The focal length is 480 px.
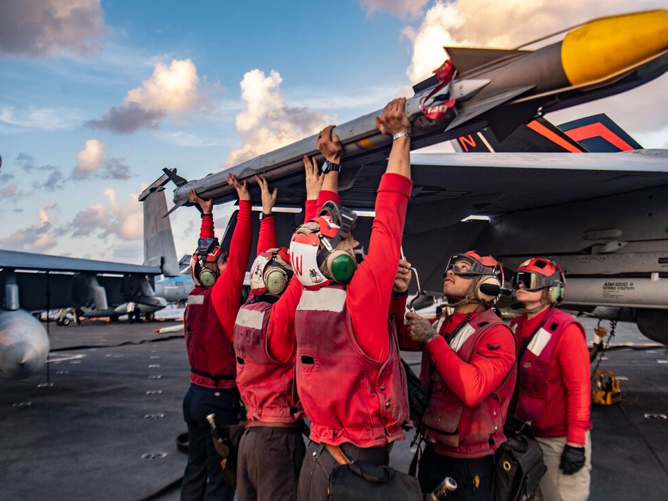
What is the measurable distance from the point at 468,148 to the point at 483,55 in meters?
6.91

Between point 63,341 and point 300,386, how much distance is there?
17.3 meters

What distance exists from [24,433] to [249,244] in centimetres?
437

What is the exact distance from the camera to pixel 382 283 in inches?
71.9

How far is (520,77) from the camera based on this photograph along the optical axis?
2442 millimetres

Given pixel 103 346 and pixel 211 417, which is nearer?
pixel 211 417

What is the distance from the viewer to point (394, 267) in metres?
1.86

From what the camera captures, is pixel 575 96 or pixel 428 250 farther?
pixel 428 250

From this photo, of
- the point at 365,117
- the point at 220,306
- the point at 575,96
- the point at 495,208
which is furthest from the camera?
the point at 495,208

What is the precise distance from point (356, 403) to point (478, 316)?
0.88m

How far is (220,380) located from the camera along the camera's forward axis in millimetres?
3400

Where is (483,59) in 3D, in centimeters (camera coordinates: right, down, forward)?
(80, -103, 256)

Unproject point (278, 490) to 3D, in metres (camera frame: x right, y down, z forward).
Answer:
(-0.28, 1.20, 2.38)

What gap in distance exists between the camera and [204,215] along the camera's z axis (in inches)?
187

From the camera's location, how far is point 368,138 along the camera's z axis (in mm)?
2845

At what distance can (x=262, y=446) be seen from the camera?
247 cm

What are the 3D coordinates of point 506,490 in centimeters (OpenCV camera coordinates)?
(80, 111, 221)

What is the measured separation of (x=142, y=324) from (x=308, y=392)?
943 inches

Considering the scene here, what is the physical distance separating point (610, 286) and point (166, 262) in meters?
13.9

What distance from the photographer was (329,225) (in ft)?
6.56

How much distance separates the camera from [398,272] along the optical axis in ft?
7.99

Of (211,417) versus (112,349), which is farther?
(112,349)

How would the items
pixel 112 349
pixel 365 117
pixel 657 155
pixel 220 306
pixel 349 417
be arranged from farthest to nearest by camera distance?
pixel 112 349, pixel 657 155, pixel 220 306, pixel 365 117, pixel 349 417
